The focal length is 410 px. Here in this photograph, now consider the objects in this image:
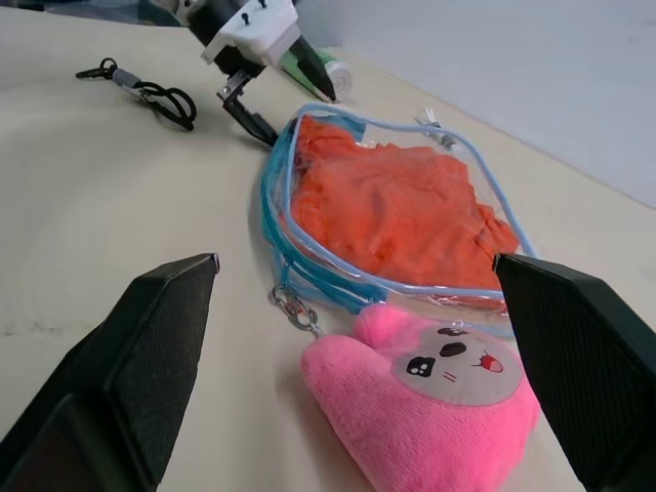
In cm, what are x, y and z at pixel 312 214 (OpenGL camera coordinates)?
(-0.7, 2.1, -28.4)

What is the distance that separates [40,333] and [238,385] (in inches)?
3.76

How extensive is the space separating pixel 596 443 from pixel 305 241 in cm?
19.2

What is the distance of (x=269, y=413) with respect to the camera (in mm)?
184

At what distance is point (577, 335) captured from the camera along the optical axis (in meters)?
0.069

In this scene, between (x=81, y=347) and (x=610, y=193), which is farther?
(x=610, y=193)

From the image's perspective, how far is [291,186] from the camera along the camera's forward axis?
1.055 feet

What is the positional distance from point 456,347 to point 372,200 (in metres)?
0.162

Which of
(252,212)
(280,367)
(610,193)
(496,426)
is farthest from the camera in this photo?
(610,193)

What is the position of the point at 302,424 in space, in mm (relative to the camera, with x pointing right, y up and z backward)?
(-9, -82, -184)

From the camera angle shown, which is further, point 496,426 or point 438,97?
point 438,97

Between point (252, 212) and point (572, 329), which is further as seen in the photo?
point (252, 212)

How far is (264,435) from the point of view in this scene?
0.175 meters

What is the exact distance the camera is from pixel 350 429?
0.159m

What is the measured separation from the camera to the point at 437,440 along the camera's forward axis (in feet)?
0.459

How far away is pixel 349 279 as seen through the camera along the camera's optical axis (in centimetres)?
23.8

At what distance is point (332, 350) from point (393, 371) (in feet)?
0.096

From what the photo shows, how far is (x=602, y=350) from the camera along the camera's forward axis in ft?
0.210

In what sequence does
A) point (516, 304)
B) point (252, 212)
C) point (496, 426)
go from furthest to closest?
point (252, 212) → point (496, 426) → point (516, 304)

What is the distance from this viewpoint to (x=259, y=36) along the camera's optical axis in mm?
304

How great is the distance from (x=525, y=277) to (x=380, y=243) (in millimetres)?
189

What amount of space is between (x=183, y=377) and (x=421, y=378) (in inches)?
4.23

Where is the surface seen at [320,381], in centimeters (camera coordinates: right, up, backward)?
(-0.1, -6.0, -17.6)
